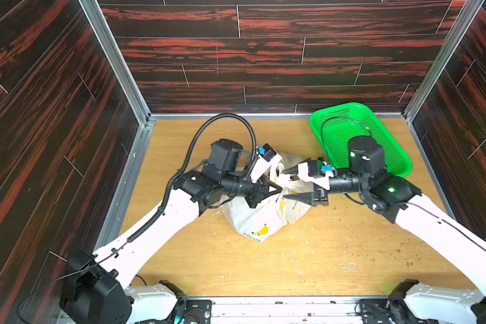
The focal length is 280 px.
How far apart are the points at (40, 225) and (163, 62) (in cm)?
64.7
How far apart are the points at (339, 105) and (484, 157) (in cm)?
50.9
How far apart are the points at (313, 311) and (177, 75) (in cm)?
93.0
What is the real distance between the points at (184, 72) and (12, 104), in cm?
56.1
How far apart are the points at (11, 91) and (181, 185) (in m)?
0.445
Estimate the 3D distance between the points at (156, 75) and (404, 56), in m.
0.943
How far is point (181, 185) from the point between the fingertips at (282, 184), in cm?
23.6
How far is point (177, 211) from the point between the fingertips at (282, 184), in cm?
25.8
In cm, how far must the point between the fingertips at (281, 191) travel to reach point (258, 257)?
26.8
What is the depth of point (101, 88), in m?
0.954
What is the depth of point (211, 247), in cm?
87.8
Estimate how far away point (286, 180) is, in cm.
66.8
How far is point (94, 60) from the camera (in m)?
0.917
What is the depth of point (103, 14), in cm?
90.7
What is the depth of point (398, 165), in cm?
100.4
